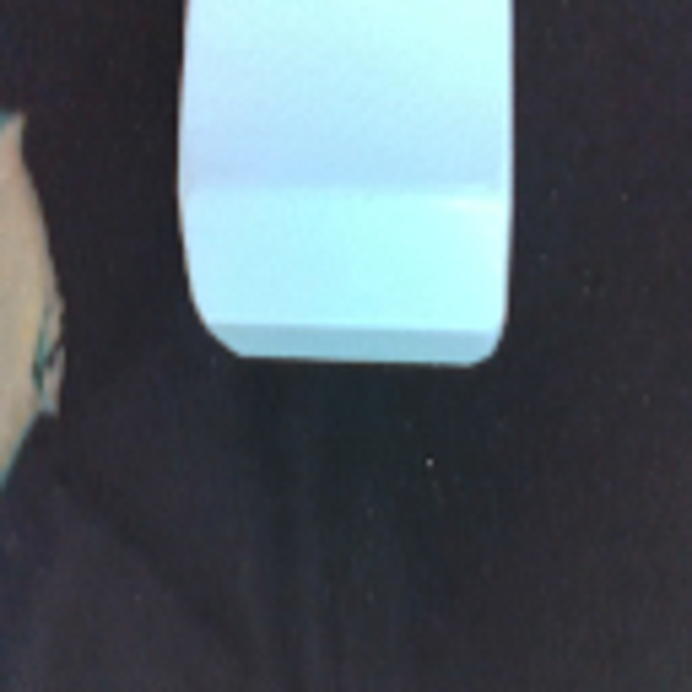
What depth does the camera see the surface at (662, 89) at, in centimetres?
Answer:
15.7
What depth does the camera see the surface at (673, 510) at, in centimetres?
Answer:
22.0
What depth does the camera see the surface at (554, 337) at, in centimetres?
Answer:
18.6
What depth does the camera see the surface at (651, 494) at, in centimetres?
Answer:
21.6
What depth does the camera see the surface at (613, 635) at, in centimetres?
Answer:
24.6
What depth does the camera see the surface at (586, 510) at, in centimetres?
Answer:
21.7
